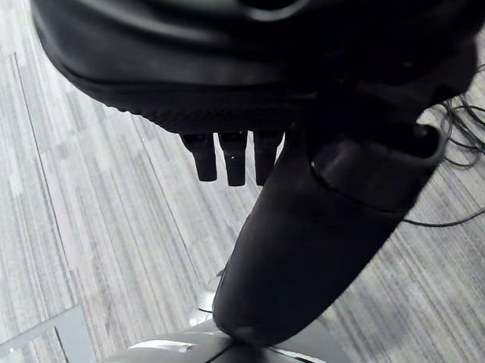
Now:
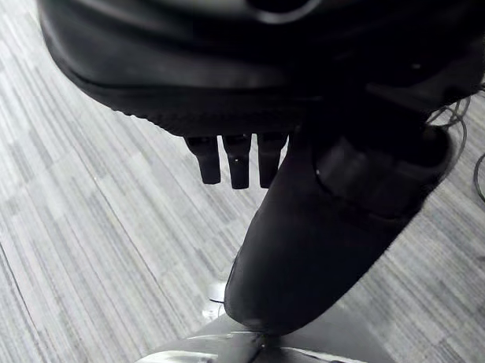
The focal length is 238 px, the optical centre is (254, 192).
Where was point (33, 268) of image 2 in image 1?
[74, 212]
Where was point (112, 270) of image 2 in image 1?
[147, 229]
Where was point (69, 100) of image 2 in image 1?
hidden
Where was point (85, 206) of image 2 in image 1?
[130, 164]
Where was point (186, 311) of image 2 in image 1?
[209, 282]
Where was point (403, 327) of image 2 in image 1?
[422, 346]
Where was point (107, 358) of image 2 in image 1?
[129, 308]
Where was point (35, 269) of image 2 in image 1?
[76, 214]
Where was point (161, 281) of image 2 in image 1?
[191, 249]
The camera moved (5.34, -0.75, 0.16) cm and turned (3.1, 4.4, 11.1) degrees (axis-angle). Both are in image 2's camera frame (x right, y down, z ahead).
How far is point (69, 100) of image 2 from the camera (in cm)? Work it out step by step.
In image 1: hidden, so can't triangulate
Estimated depth ~ 77.0 cm
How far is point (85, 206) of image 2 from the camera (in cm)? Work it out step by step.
In image 1: (130, 164)
Lens distortion: small
Without the rotation = (130, 164) rotated by (-3.1, -4.4, -11.1) degrees = (104, 203)
Disparity in x = 104 - 85 = 19 px
Pixels from centre = 104 - 254 = -150 px
Depth = (focal length * move right - pixels from centre * move ahead) / disparity = (238 * 5.34 - (-150) * 0.16) / 19 = (1270.92 - (-24)) / 19 = 1294.92 / 19 = 68.2 cm
